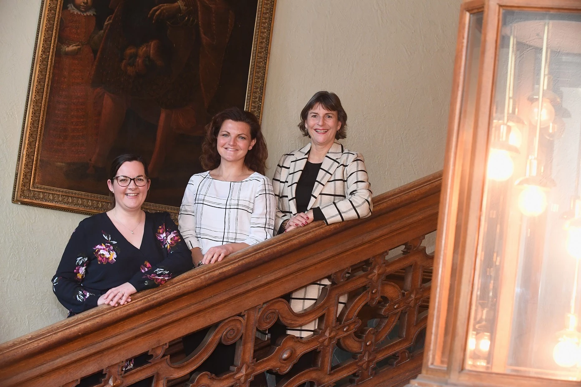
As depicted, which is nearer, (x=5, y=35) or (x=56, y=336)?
(x=56, y=336)

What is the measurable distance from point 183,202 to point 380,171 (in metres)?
1.99

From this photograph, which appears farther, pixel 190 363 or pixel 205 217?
pixel 205 217

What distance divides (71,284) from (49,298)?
4.73ft

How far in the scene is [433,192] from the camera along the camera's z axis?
3504 millimetres

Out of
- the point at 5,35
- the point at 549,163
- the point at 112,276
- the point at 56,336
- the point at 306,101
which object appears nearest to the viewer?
the point at 549,163

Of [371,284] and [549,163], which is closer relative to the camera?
[549,163]

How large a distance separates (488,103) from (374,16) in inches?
134

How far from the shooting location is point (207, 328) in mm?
3373

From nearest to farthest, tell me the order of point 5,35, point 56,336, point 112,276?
point 56,336 → point 112,276 → point 5,35

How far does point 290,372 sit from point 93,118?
7.22 ft

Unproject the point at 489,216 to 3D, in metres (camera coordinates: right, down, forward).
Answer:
(0.60, 0.07, 2.00)

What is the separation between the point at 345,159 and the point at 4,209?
217 centimetres

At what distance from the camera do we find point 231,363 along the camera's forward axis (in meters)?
3.25

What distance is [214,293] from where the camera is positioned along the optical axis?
2965 mm

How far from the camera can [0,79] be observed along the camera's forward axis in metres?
4.21

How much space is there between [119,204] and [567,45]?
88.6 inches

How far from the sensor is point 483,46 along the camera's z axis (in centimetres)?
205

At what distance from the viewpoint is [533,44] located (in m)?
2.03

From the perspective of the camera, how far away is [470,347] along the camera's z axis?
6.54 feet

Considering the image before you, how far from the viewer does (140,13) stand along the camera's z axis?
15.1 ft

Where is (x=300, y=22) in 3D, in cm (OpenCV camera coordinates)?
(8, -131, 511)

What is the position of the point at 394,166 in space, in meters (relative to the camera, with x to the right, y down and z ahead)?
(0.82, -0.22, 5.27)
